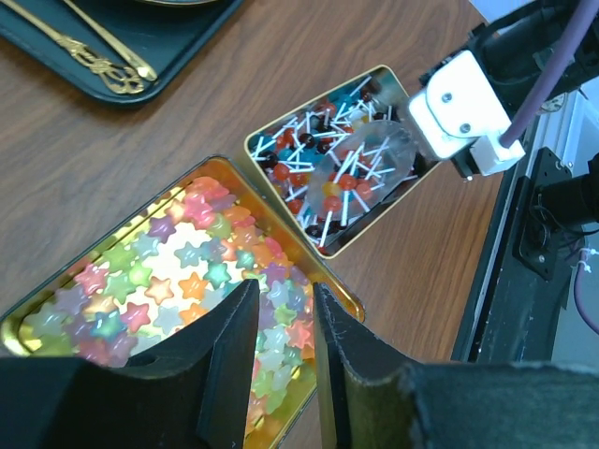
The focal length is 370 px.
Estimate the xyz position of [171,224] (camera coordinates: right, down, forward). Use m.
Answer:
(-0.101, -0.002, 0.274)

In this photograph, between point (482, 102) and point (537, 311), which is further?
point (537, 311)

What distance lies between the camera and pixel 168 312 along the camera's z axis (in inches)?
10.32

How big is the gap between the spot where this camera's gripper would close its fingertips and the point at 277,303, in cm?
15.0

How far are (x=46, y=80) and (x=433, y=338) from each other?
1.344 feet

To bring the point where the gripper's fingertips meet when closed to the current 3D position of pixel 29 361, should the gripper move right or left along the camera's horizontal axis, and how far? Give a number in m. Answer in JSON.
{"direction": "left", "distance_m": 0.017}

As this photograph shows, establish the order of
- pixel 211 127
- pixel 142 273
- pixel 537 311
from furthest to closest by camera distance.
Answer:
pixel 537 311 > pixel 211 127 > pixel 142 273

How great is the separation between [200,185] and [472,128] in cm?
19.5

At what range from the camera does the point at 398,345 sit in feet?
1.167

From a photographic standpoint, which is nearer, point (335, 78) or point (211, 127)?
point (211, 127)

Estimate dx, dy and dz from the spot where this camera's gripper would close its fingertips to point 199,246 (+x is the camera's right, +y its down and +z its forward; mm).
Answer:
(-73, -10, 133)

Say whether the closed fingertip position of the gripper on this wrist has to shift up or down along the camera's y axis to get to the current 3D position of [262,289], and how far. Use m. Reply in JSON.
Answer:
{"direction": "down", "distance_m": 0.025}

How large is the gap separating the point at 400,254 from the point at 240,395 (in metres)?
0.305

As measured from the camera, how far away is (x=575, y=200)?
455 mm

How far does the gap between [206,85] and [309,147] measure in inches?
4.20

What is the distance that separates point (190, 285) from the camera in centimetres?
27.3

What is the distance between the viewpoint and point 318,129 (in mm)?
342

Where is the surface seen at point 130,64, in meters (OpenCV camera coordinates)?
(-0.141, -0.132, 0.291)

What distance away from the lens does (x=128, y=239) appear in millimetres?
260

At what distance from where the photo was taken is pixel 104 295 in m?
0.244

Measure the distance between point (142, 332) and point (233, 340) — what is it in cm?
19.4

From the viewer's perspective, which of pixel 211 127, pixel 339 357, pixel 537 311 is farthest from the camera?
pixel 537 311

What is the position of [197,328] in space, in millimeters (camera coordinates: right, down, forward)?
(-27, 26, 92)

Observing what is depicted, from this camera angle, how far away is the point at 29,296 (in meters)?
0.194

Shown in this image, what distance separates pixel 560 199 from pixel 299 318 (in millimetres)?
396

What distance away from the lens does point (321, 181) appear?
0.331 meters

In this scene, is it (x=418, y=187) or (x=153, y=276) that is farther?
(x=418, y=187)
